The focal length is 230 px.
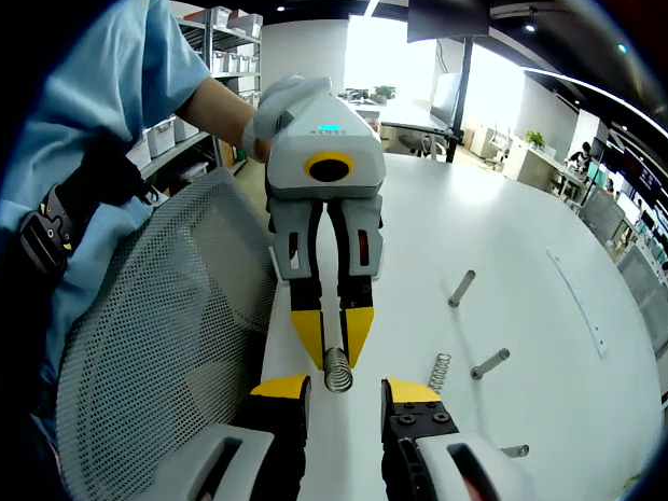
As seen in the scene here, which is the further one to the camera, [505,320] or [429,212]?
[429,212]

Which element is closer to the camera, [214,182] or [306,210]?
[306,210]

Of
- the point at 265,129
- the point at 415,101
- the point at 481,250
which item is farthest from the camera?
the point at 415,101

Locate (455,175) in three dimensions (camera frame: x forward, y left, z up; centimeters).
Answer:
(61.1, -37.0, 24.0)

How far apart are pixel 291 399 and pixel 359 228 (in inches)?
4.70

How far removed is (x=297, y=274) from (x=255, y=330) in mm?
166

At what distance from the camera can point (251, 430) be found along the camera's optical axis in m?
0.05

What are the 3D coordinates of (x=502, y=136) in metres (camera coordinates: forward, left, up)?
(2.997, -3.068, 2.210)

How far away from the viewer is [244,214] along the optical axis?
292 millimetres

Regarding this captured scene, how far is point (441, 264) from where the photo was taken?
1.056 ft

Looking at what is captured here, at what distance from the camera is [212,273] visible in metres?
0.25

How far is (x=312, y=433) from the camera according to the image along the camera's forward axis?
0.16 m

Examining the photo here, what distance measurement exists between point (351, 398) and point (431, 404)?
14.0 centimetres

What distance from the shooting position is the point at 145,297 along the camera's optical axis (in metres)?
0.16

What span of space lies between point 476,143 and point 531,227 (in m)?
4.37

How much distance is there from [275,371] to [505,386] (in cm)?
26.6

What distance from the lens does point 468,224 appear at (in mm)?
410

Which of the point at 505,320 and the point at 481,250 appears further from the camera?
the point at 481,250

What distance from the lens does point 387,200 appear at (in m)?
0.45

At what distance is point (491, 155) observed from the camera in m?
3.40

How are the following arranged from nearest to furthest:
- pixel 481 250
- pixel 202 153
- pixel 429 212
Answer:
1. pixel 481 250
2. pixel 429 212
3. pixel 202 153

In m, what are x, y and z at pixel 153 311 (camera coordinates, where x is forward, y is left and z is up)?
(0.162, 0.173, -0.054)

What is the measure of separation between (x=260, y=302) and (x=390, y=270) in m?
0.18
